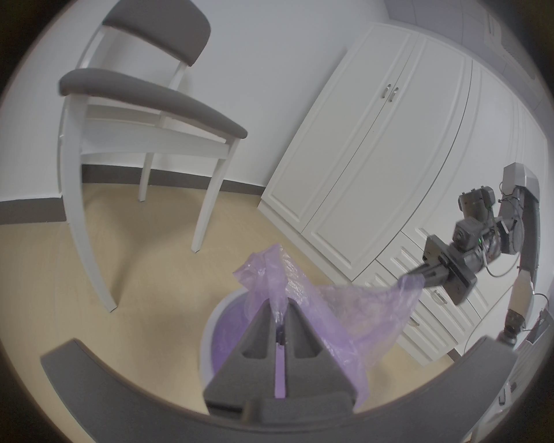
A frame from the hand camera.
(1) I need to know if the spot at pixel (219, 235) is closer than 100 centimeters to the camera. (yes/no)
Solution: Yes
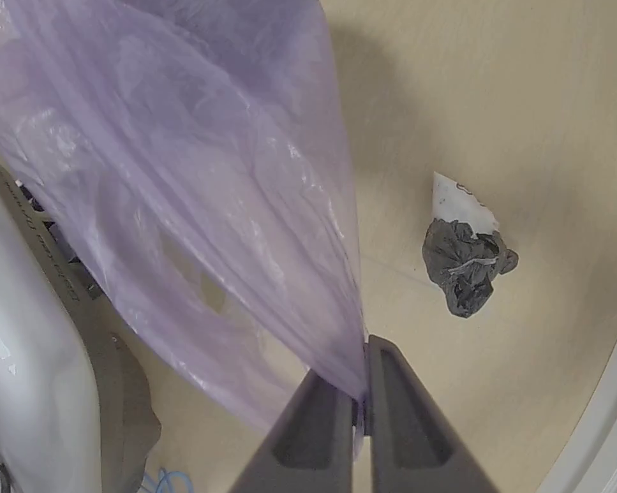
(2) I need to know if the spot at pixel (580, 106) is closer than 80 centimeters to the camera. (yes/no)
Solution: Yes
